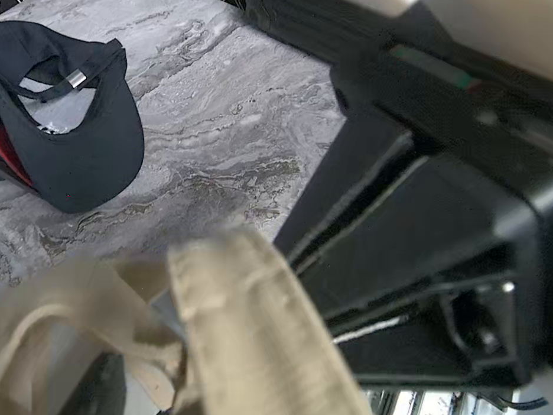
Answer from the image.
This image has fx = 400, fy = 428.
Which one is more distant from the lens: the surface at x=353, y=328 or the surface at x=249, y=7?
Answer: surface at x=249, y=7
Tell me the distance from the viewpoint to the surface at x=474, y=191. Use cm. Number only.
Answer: 9.5
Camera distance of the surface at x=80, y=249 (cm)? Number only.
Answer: 40.0
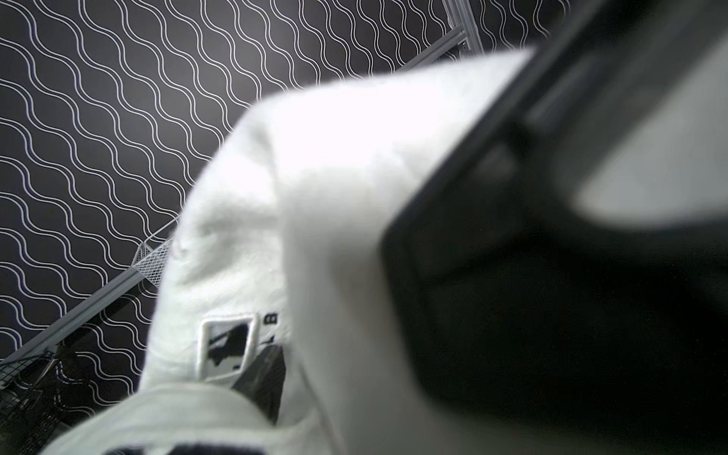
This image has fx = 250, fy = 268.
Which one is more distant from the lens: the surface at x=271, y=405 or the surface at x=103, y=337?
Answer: surface at x=103, y=337
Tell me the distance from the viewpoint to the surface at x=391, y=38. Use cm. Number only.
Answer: 59.3
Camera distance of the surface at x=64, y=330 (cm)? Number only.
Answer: 46.3
